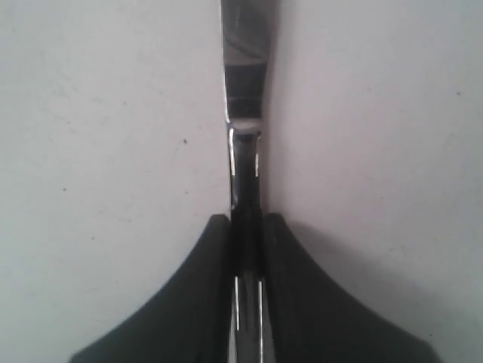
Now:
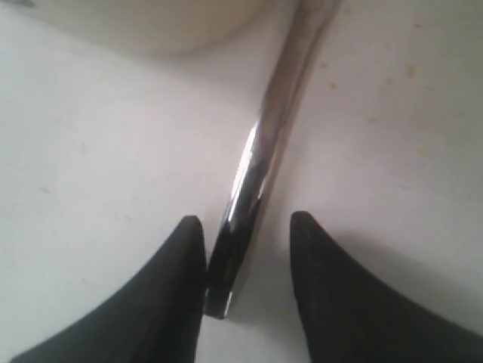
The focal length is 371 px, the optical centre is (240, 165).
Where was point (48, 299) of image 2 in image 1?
out of view
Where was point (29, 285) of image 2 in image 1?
out of view
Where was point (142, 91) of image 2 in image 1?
out of view
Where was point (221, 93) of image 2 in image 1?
out of view
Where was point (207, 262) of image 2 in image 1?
on the gripper
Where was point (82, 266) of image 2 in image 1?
out of view
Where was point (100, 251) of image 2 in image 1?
out of view
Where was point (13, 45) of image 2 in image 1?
out of view
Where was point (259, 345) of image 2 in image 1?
out of view
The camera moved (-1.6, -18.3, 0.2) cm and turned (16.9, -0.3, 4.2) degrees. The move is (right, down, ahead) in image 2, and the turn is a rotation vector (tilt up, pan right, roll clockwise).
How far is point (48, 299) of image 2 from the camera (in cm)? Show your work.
Same point in image 1: out of view, so can't triangulate
Estimated depth ≈ 13.1 cm
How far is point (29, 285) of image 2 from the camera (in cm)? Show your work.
Same point in image 1: out of view, so can't triangulate
Estimated depth ≈ 13.2 cm
